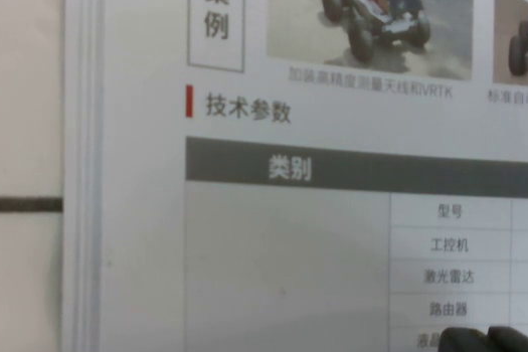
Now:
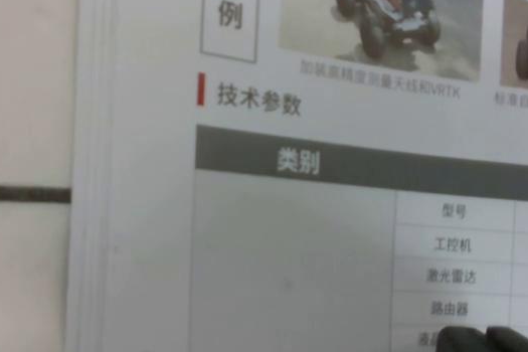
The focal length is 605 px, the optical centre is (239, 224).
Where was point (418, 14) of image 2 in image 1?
[407, 15]
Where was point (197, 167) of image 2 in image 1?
[188, 178]
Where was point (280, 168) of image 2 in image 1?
[271, 176]
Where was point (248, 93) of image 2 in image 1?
[237, 102]
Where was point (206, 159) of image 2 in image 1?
[197, 170]
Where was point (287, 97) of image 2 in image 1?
[276, 104]
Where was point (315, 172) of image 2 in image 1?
[307, 178]
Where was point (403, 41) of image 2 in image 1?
[393, 43]
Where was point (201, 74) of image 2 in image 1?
[189, 86]
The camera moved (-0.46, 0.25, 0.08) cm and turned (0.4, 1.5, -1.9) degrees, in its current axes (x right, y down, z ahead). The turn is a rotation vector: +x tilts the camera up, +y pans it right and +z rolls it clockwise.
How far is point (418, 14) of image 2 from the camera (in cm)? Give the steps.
Match in image 1: (407, 15)
Lens distortion: small
Corrected for the turn = (407, 15) rotated by (-0.4, -1.5, 1.9) degrees = (396, 27)
Shift in x = 396 − 418 = -22 px
Pixels from centre = 396 − 239 = 157 px
Depth = (focal length × move right − pixels from centre × move ahead) ÷ shift = (605 × (-0.46) − 157 × 0.08) ÷ (-22) = (-278.3 − 12.56) ÷ (-22) = -290.86 ÷ (-22) = 13.2 cm
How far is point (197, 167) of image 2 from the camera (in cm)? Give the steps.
Match in image 1: (188, 178)
Lens distortion: small
Corrected for the turn = (188, 178) rotated by (-0.4, -1.5, 1.9) degrees = (174, 180)
Shift in x = 174 − 197 = -23 px
Pixels from centre = 174 − 239 = -65 px
Depth = (focal length × move right − pixels from centre × move ahead) ÷ shift = (605 × (-0.46) − (-65) × 0.08) ÷ (-23) = (-278.3 − (-5.2)) ÷ (-23) = -273.1 ÷ (-23) = 11.9 cm
